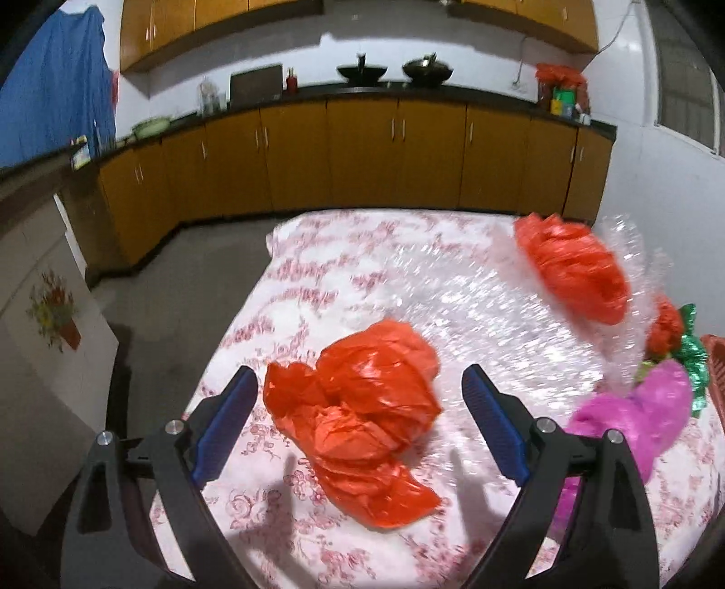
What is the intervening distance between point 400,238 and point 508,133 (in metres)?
1.449

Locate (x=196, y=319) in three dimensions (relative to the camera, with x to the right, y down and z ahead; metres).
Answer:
(-0.692, 0.096, 1.018)

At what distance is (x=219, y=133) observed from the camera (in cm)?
126.7

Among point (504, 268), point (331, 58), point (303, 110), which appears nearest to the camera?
point (504, 268)

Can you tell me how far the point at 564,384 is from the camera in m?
0.155

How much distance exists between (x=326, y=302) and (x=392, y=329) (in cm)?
11.6

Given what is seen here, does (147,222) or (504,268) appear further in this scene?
(147,222)

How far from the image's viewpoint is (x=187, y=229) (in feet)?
5.622

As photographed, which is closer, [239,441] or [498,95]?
[239,441]

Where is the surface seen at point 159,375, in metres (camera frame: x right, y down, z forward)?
(-0.741, 0.291, 0.790)

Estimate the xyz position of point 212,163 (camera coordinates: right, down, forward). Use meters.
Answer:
(-0.911, -0.812, 1.380)

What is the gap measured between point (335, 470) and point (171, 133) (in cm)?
196.5

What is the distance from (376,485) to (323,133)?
1.557 m

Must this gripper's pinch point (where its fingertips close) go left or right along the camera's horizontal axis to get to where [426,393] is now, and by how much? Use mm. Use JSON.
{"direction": "right", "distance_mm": 33}

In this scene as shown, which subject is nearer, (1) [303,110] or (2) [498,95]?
(1) [303,110]

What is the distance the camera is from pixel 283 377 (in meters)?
0.139

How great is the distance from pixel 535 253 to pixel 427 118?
4.583ft

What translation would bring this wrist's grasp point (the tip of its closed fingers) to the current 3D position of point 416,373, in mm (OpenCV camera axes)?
(29, 6, 9)

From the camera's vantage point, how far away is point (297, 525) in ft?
0.384

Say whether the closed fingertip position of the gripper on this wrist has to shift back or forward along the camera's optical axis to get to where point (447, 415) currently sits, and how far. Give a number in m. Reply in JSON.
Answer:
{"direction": "forward", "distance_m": 0.036}

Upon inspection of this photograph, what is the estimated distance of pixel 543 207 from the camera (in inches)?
58.94

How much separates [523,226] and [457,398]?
180 mm

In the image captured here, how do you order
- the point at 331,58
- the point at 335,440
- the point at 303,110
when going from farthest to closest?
the point at 331,58 → the point at 303,110 → the point at 335,440

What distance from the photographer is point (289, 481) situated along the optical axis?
0.138 metres

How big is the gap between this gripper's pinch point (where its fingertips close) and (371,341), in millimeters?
22

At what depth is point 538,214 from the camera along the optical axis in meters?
1.532

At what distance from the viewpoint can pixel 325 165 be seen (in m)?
1.425
